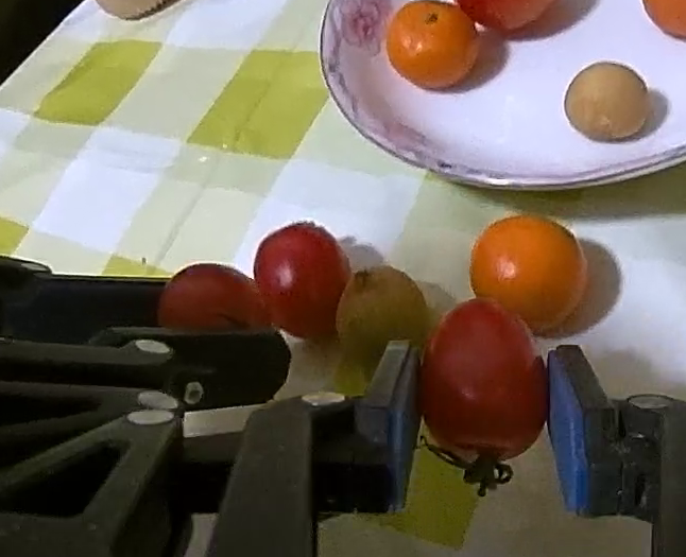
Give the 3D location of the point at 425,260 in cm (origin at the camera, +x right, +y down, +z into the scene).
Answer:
(2.6, -0.6, 25.2)

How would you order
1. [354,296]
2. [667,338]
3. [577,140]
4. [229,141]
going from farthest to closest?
[229,141]
[577,140]
[354,296]
[667,338]

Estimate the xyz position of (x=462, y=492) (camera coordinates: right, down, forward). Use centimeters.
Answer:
(3.1, 5.8, 20.7)

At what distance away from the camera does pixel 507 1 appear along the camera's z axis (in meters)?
0.263

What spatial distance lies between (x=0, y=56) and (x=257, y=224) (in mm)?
324

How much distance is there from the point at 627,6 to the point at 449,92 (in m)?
0.076

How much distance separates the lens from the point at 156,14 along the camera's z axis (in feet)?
1.306

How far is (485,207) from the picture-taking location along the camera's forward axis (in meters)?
0.255

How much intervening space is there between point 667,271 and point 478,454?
4.19 inches

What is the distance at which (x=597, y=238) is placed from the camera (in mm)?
231

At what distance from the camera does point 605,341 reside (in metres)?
0.213

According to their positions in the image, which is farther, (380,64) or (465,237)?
(380,64)

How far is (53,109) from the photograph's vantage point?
378 mm

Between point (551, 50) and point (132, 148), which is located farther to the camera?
point (132, 148)

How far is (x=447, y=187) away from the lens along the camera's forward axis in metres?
0.265

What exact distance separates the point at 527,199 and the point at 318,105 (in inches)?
4.02

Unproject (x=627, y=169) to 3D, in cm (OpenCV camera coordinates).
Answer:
(7.5, -2.8, 20.0)

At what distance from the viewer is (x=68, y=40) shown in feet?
1.360

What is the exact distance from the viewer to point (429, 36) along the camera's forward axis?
0.863 feet

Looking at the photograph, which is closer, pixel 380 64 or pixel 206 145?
pixel 380 64

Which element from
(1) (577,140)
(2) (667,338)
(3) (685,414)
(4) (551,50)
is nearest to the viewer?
(3) (685,414)

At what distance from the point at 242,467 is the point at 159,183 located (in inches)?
9.75

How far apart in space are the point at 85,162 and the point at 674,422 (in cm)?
30.5
